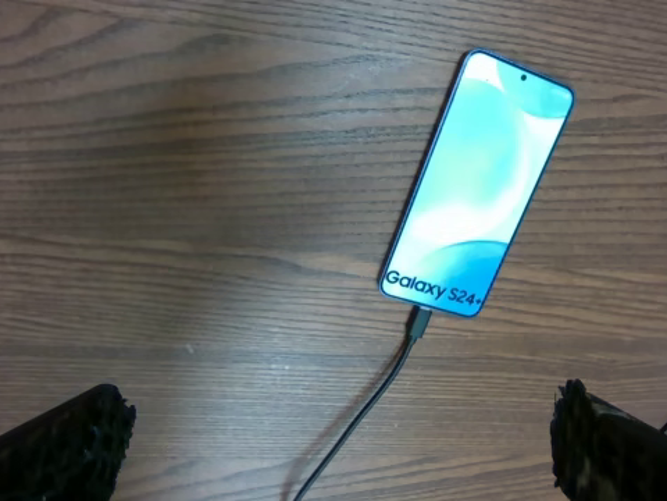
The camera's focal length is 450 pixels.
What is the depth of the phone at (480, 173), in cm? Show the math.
True size ~ 16.0 cm
Edge pixels: (428, 306), (523, 68)
Size in the image = sqrt((523 - 428)**2 + (306 - 68)**2) = 256 px
Distance = focal length * true size / size in the image = 450 * 16.0 / 256 = 28.1 cm
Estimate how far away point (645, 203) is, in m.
0.317
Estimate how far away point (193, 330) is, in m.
0.298
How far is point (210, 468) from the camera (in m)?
0.334
